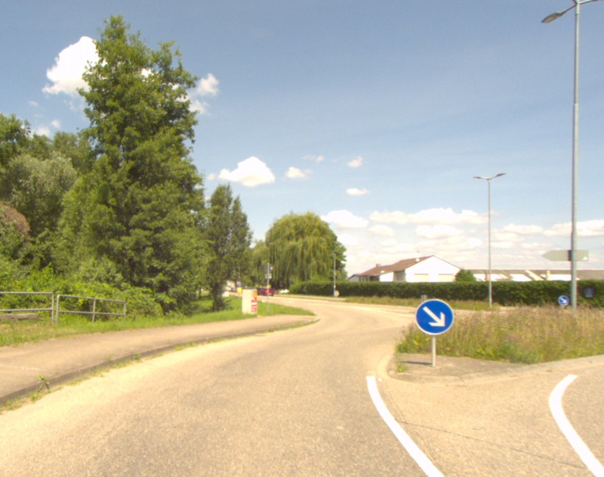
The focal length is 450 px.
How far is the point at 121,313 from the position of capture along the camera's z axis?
57.3ft

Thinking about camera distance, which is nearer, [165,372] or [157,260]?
[165,372]

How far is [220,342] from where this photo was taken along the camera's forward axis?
13826 millimetres

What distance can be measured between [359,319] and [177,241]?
1177 cm

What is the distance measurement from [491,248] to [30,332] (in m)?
34.6

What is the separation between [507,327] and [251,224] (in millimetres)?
25593

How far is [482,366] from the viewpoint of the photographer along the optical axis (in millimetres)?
9663

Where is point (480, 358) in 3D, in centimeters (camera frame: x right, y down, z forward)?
(344, 248, 1001)

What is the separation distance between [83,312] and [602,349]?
1529 centimetres

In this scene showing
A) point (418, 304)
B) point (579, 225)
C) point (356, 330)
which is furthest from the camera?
point (418, 304)

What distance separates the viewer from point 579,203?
16110mm

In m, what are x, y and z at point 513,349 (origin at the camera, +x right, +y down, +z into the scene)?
(3.93, 2.21, 9.84)

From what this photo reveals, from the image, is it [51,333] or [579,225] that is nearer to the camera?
[51,333]

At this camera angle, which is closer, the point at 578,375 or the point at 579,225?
the point at 578,375

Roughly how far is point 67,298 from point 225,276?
65.5ft

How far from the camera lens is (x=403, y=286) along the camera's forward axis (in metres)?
58.1

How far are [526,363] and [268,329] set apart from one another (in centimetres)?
999

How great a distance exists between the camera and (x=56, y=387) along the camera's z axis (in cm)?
618

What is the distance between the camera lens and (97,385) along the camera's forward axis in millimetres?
6921

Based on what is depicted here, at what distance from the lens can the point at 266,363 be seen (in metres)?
9.87

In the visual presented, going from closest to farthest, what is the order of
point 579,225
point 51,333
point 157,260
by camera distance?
point 51,333, point 579,225, point 157,260

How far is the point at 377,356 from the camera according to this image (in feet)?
38.0

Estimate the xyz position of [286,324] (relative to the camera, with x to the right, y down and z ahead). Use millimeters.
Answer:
(-879, 3949, 20692)
